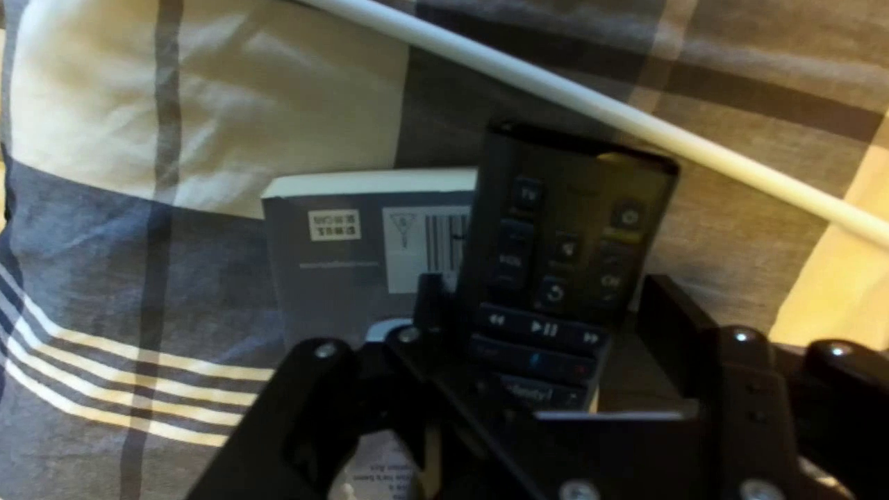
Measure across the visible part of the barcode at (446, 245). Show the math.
Real size ~ 1.8 cm
Edge pixels: (446, 215), (446, 272)
Size in the image = 272 - 215 = 57 px
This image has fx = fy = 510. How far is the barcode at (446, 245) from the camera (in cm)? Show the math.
Depth = focal length * real size / size in the image = 510 * 1.8 / 57 = 16.1 cm
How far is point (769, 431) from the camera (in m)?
0.08
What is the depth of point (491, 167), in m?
0.13
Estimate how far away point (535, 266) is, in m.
0.14
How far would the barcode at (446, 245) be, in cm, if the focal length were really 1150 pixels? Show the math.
Depth = focal length * real size / size in the image = 1150 * 1.8 / 57 = 36.3 cm
